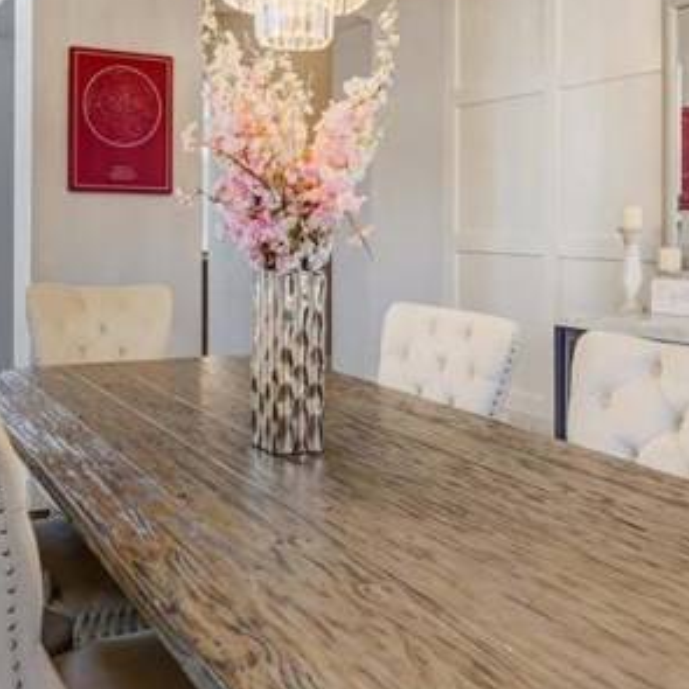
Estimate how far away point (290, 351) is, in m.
1.741
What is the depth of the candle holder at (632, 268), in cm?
352.3
